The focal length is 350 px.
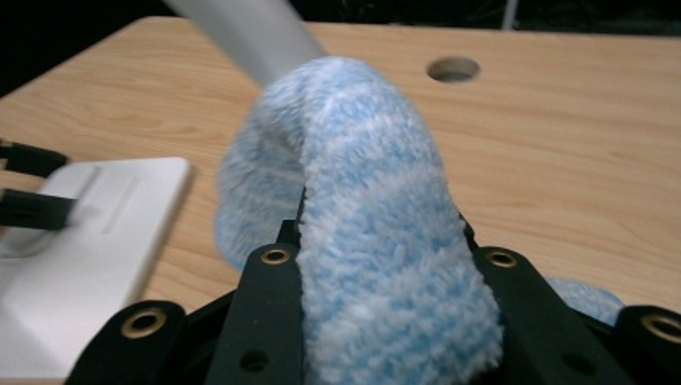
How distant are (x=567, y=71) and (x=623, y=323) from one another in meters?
0.316

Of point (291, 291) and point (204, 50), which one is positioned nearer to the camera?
point (291, 291)

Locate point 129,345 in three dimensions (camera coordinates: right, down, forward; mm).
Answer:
(-34, 24, 55)

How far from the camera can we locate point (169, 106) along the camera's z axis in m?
0.377

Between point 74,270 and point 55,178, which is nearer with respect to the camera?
point 74,270

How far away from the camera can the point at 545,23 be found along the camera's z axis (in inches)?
62.71

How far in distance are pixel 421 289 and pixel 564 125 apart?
259 millimetres

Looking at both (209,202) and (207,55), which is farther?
(207,55)

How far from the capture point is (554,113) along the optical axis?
0.892ft

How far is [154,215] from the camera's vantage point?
0.247 metres

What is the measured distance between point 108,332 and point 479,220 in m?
0.202

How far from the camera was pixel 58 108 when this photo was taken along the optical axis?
418 mm

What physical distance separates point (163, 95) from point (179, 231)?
219mm

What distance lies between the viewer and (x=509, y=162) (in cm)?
24.5

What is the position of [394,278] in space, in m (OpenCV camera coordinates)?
(0.010, 0.016, 0.064)

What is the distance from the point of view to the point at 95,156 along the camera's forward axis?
1.098 feet

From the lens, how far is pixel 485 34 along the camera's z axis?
0.375m
